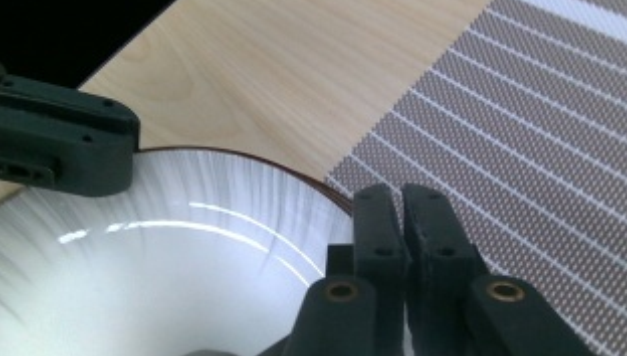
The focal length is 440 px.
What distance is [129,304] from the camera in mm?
169

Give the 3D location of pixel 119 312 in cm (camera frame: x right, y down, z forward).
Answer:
(-7.2, 5.1, 17.0)

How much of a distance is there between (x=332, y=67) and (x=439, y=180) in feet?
0.257

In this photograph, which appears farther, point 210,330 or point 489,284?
point 210,330

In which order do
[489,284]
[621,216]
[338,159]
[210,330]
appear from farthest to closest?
[338,159], [210,330], [621,216], [489,284]

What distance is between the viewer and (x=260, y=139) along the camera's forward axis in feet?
0.666

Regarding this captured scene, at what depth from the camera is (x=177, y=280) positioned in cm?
16.6

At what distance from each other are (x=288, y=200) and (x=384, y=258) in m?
0.062

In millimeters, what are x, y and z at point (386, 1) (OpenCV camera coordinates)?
(36, -86, 213)

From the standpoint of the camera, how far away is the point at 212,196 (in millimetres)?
147

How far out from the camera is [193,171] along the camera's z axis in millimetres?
143

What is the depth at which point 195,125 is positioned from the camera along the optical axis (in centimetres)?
22.2

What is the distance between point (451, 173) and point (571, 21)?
0.083 metres

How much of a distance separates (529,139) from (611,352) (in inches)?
3.00

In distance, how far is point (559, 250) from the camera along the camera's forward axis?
0.443 ft

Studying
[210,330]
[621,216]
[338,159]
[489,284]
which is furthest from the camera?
[338,159]

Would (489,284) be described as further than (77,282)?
No

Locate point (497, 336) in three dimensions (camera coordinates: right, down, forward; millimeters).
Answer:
(25, 22, 57)

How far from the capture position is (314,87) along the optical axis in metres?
0.205

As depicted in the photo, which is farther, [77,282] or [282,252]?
[77,282]

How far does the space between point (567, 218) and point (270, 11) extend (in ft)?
0.591

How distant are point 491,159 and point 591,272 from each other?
51mm

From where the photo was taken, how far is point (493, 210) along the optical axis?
14.9 cm
